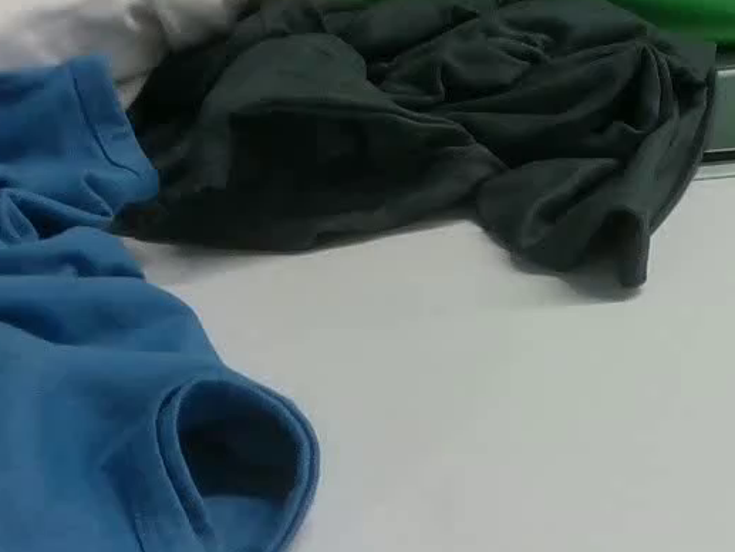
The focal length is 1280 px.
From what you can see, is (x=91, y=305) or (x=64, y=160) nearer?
(x=91, y=305)

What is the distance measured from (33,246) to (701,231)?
0.797 ft

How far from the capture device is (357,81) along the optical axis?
0.51m

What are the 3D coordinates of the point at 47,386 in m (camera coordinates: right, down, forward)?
(-0.086, 0.030, 0.365)

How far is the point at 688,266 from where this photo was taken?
1.539ft

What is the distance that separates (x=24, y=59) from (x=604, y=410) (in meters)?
0.26

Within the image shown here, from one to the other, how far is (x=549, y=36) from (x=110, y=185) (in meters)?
0.19

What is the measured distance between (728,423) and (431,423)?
3.66 inches

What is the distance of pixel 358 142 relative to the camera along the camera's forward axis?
508 millimetres

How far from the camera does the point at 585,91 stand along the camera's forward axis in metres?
0.53

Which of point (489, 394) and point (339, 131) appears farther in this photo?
point (339, 131)

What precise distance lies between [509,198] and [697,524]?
198 millimetres

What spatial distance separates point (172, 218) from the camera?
523 millimetres

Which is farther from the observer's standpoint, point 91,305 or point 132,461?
point 91,305

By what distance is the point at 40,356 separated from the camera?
37.3 cm

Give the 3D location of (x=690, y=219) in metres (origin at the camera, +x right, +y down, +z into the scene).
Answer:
(0.127, -0.023, 0.500)

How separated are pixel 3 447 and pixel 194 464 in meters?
0.05

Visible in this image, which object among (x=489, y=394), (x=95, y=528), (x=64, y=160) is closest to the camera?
(x=95, y=528)

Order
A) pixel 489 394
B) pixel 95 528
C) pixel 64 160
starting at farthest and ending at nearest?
pixel 64 160 → pixel 489 394 → pixel 95 528

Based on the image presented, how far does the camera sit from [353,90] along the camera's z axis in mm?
504

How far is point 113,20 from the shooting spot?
1.721ft

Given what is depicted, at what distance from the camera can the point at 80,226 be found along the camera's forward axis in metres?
0.46

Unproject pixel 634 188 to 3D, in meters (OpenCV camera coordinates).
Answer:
(0.099, -0.033, 0.471)
